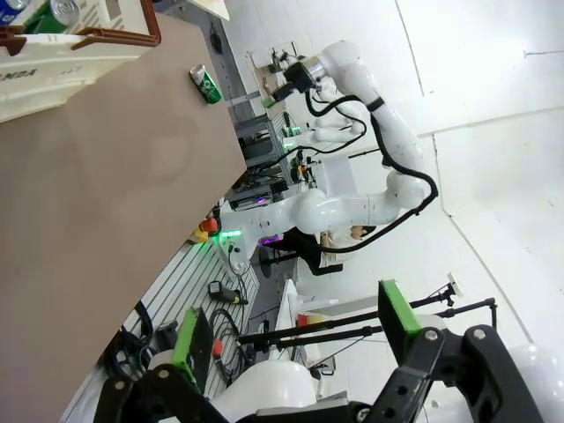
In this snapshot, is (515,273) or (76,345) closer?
(76,345)

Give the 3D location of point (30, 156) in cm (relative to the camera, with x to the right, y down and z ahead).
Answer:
(-34.0, -8.2, 32.9)

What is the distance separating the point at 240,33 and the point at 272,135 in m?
2.302

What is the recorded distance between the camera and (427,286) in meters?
3.165

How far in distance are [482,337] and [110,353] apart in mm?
601

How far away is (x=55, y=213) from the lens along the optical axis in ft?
1.193

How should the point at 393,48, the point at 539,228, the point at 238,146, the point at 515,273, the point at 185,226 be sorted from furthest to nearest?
the point at 393,48 → the point at 539,228 → the point at 515,273 → the point at 238,146 → the point at 185,226

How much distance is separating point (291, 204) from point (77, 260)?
786 mm

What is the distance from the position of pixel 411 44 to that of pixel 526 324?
11.653 ft

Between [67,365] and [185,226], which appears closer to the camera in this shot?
[67,365]

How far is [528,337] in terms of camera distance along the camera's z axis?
2.026m

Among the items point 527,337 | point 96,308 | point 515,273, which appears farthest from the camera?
point 515,273

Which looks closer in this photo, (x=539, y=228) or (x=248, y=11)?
(x=539, y=228)

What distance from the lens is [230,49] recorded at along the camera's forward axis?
4005 millimetres

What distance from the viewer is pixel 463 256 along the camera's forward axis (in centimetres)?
331.4

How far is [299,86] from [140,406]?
0.951m

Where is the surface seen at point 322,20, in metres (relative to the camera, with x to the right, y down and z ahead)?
(0.537, -2.583, 3.630)

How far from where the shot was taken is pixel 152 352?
634 mm

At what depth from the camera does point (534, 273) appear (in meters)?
2.560

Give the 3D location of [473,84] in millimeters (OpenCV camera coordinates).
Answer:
(2609, -1809, 3535)

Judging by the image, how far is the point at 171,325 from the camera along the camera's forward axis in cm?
69.2

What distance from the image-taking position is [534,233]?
3.025 m

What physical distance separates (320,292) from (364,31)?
3416 millimetres
